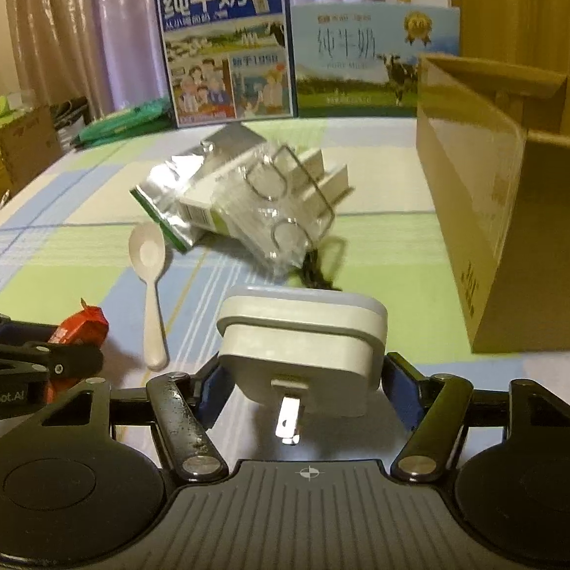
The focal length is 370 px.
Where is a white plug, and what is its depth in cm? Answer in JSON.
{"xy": [297, 348], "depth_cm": 11.0}
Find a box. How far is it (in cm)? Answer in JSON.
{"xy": [568, 200], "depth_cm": 13.0}
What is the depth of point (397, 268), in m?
0.269
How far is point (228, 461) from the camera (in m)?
0.156
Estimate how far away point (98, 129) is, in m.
0.580
